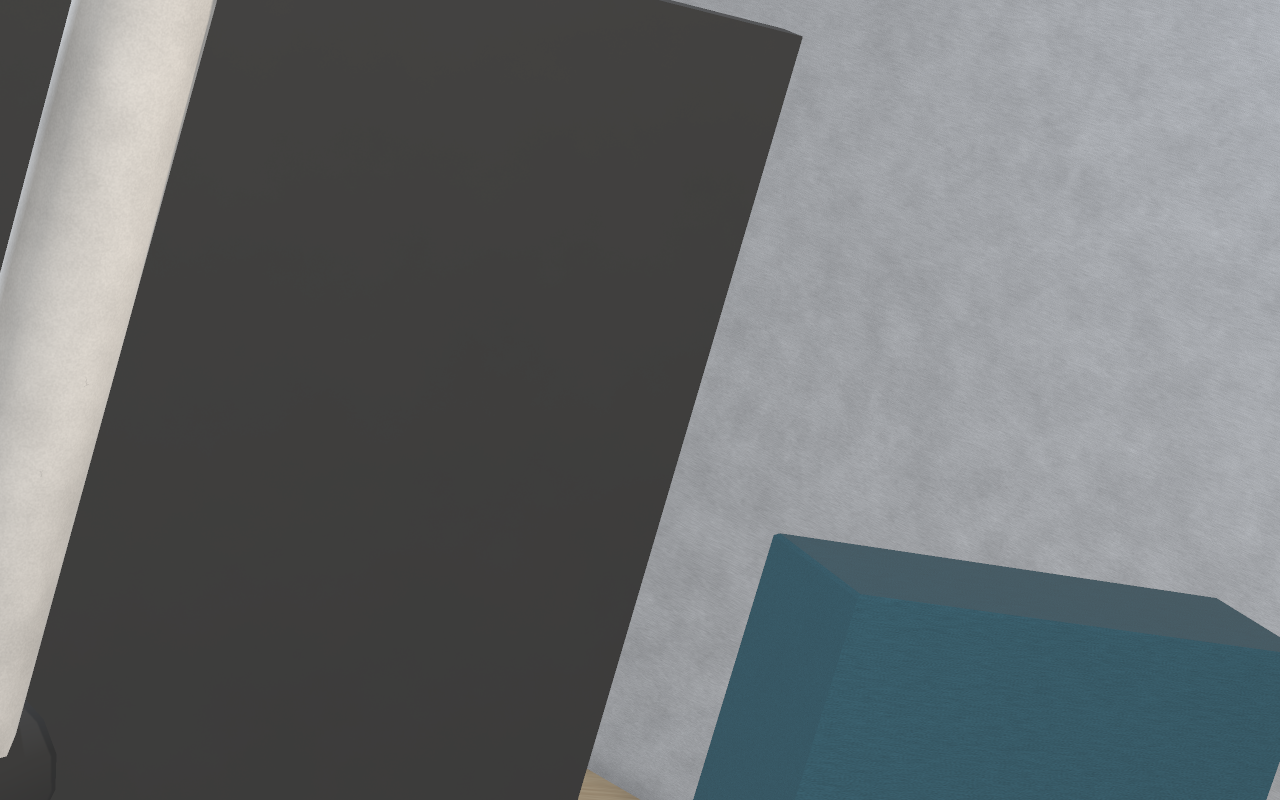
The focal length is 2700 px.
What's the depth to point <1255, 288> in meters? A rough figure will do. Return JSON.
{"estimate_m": 3.2}

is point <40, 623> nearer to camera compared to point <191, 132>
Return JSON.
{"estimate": true}

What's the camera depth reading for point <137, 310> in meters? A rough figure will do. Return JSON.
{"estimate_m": 1.2}

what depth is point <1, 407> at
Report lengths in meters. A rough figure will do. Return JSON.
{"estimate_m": 0.8}

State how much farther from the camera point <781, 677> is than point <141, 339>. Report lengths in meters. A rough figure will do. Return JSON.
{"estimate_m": 1.5}

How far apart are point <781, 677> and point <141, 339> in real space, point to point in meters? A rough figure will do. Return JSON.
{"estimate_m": 1.5}

